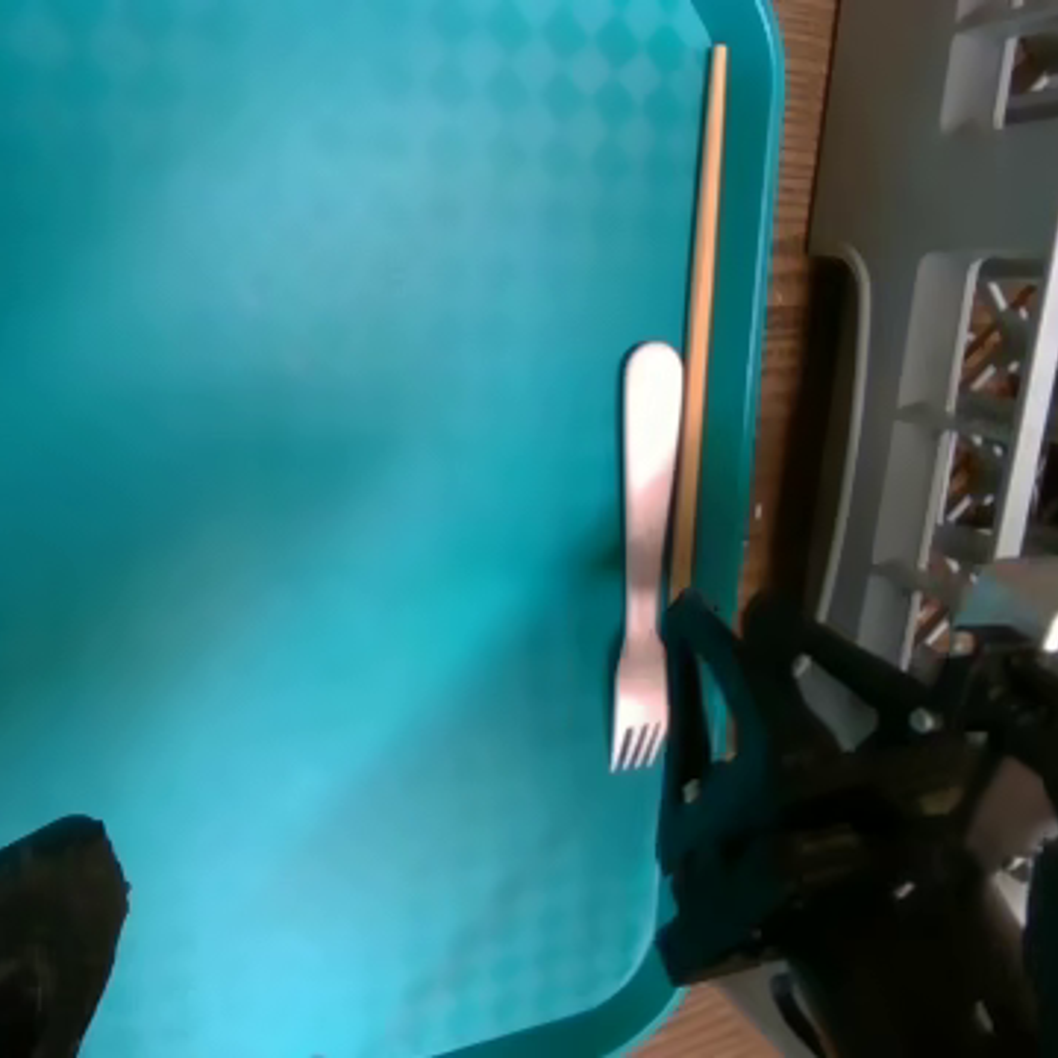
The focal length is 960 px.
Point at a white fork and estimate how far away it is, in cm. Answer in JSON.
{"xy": [653, 368], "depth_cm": 32.2}
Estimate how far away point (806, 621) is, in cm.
28.9
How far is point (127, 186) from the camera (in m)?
0.252
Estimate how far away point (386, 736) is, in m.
0.323
